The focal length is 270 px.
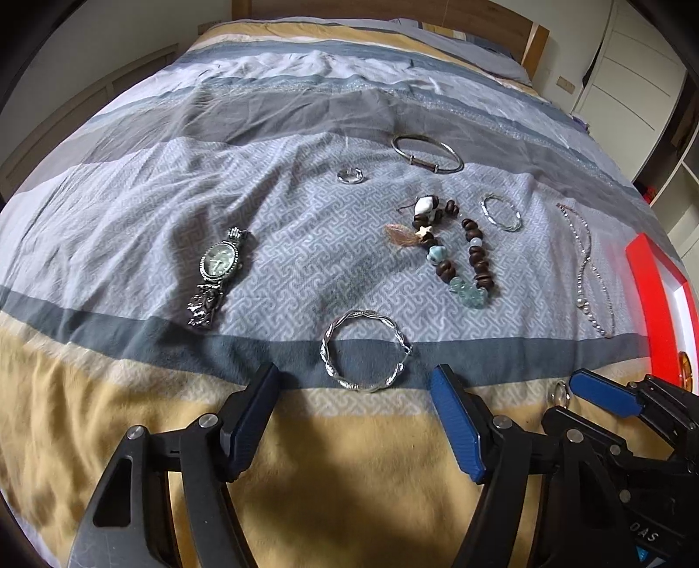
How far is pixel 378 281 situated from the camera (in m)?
0.138

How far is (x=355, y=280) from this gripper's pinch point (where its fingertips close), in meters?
0.044

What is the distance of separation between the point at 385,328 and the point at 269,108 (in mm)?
284

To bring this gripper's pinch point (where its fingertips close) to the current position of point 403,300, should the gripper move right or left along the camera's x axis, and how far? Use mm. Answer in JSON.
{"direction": "right", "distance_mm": 24}

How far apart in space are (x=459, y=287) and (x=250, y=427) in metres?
0.121

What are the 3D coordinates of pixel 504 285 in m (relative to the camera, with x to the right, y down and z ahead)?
(0.090, -0.007, 0.144)

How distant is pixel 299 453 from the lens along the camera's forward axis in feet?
0.302

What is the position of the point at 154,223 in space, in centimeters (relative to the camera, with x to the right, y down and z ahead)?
(-12.9, -4.8, 13.3)

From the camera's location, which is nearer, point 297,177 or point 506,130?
point 297,177

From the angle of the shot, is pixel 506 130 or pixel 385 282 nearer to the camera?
pixel 385 282

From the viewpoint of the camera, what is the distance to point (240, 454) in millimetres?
65

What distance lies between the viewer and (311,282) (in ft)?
0.434

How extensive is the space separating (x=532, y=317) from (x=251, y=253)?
0.166 meters

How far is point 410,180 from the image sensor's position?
187mm

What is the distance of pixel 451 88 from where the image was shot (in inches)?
16.11

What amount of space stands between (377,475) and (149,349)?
0.117 m

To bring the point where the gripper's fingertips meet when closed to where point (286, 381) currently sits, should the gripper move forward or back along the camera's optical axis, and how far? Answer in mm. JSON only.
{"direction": "back", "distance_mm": 22}

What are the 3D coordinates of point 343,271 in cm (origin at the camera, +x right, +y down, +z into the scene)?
(-0.6, -1.4, 13.8)

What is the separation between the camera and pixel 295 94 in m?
0.274

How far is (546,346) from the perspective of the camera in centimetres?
12.7

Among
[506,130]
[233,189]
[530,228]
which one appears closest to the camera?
[233,189]

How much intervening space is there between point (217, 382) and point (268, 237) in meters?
0.083

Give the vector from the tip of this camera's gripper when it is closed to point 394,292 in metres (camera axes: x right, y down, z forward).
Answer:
(0.020, -0.037, 0.005)

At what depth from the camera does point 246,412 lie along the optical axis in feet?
0.253

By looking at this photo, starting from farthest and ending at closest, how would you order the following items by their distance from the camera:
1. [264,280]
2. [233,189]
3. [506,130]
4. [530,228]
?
[506,130], [530,228], [233,189], [264,280]

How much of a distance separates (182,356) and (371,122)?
26.2 centimetres
